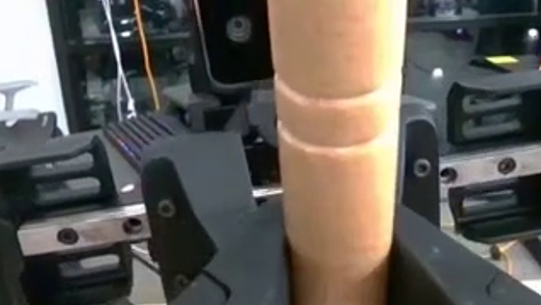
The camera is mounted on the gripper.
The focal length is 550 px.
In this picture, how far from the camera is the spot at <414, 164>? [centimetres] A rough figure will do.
16 cm.
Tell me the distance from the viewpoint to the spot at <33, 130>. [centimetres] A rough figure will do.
299 cm.
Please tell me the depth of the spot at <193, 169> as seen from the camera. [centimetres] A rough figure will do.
15 cm.
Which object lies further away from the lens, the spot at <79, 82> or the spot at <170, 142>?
The spot at <79, 82>.
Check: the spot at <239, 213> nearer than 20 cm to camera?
Yes.
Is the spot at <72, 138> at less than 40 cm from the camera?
Yes.
